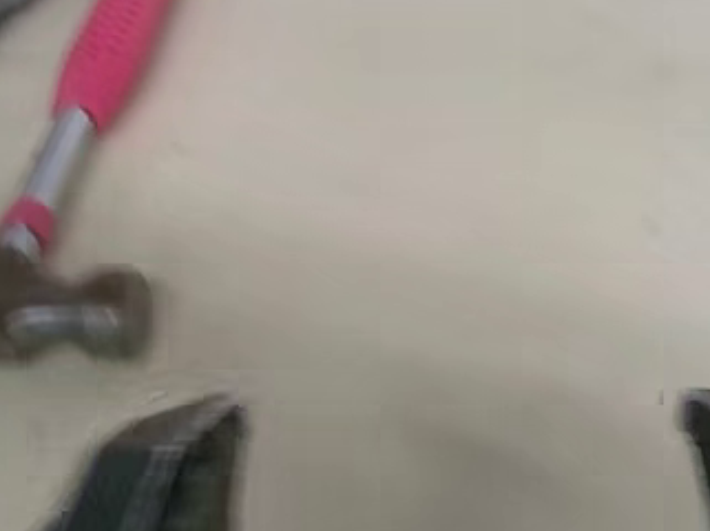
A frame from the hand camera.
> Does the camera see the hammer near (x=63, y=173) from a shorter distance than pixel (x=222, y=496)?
no
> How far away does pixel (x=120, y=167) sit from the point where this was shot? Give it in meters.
0.226 meters
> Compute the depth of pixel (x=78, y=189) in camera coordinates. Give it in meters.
0.220 meters
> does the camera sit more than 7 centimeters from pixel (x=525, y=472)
yes
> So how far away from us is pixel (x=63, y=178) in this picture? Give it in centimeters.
21.5 centimeters
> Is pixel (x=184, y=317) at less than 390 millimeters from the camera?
yes
